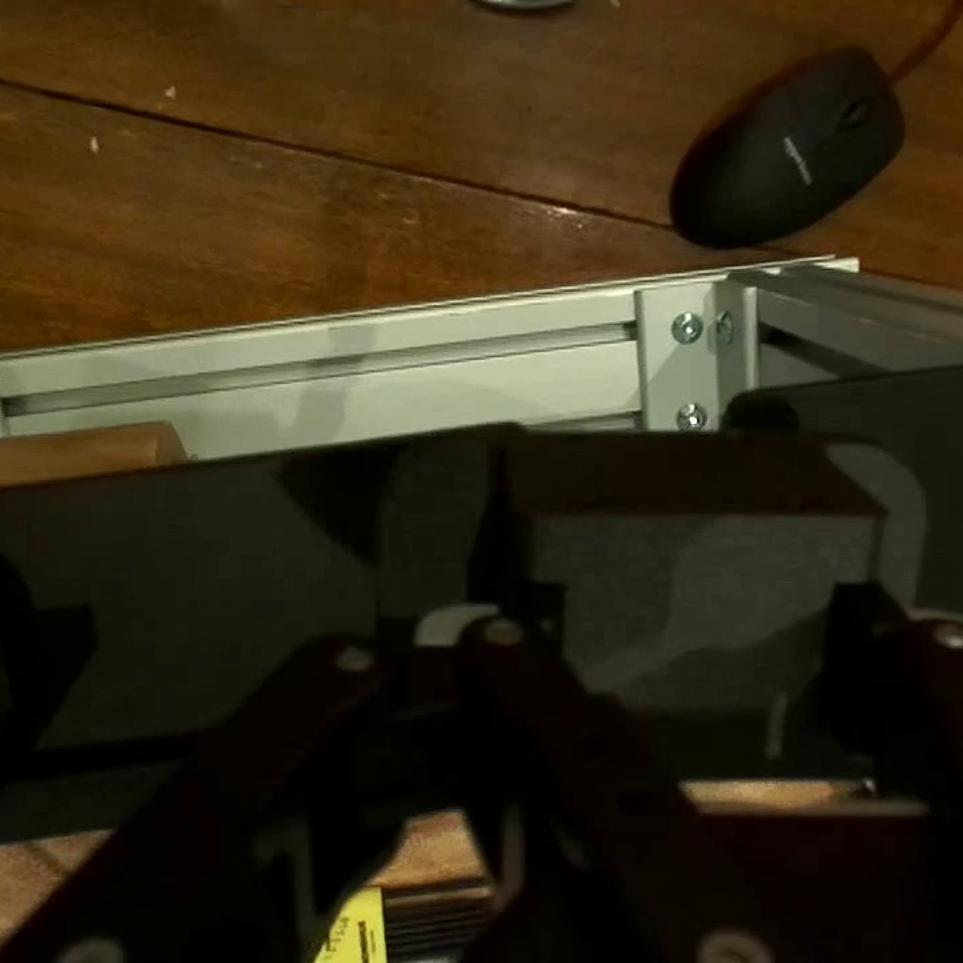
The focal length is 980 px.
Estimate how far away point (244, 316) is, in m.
0.45
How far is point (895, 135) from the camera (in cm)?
43.8
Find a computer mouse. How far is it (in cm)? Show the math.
Position in the image: (788, 158)
Opposite edges: (746, 103), (828, 213)
Apparent size = √((828 − 746)² + (213 − 103)²) = 137 px
Real size ≈ 6.0 cm
Depth = focal length × real size ÷ apparent size = 980 × 6.0 ÷ 137 = 42.9 cm
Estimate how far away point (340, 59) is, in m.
0.42
